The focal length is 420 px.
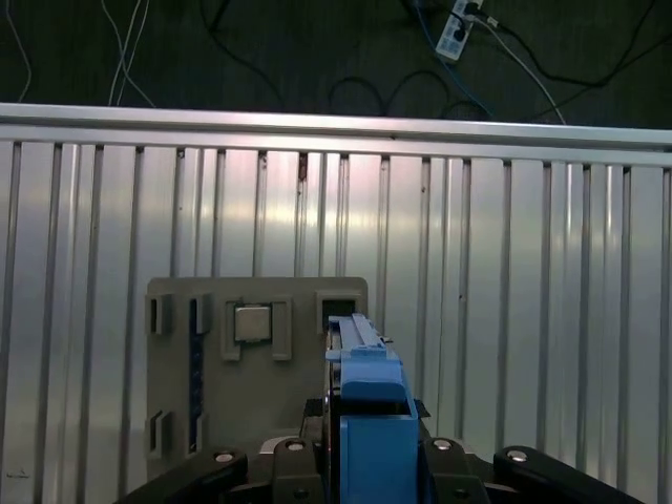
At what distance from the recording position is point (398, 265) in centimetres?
40.3

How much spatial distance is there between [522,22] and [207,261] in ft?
4.452

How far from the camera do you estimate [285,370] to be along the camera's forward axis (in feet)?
1.274

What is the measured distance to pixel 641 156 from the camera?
40.7 cm

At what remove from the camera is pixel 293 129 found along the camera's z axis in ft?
1.340

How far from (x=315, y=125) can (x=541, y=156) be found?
0.735 ft

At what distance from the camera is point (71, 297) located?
399 millimetres

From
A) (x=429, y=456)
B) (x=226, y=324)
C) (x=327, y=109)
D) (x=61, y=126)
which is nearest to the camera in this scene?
(x=429, y=456)

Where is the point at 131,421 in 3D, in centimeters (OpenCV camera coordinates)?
(-19.3, 15.6, 39.3)

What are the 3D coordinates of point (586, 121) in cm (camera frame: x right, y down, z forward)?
(78.5, -42.6, 128.2)

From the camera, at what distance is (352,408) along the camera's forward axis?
0.394 ft

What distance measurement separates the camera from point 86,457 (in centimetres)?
39.3

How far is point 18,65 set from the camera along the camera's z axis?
1276 mm

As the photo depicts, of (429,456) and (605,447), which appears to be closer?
(429,456)

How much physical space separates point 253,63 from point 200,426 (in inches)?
46.34

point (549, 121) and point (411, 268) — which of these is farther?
point (549, 121)

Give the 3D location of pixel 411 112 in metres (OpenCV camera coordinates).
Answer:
(0.235, -0.444, 1.270)

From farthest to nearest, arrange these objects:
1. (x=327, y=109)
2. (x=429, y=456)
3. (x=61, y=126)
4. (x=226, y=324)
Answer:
(x=327, y=109) > (x=61, y=126) > (x=226, y=324) > (x=429, y=456)

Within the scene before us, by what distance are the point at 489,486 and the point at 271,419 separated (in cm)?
31.2

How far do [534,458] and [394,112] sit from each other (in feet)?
4.162

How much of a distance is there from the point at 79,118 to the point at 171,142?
0.093 metres

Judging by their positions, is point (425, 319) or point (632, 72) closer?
point (425, 319)

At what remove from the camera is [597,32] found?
1.293 metres
